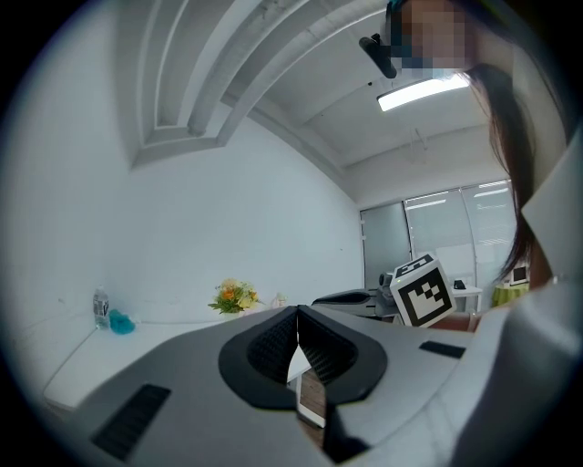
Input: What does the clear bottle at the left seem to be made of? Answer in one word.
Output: Plastic
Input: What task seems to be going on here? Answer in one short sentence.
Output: A person seems to be using hand-held grippers, but the exact task isn't clear.
Input: Check whether pixel [307, 132] lies at a greater depth than the flowers at [234, 296]. Reply YES or NO.
Output: YES.
Input: Which is the more faraway one, pixel [236, 124] or pixel [324, 211]?
Output: Pixel [324, 211] is further.
Input: Along the viewing direction, how far away is pixel [171, 191] (cm)?
Output: Approximately 61.6 centimetres.
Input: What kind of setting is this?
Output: A white-walled indoor room
Input: Please compare pixel [311, 313] and pixel [242, 199] and say which is nearer to the camera.
Output: Pixel [311, 313] is closer to the camera.
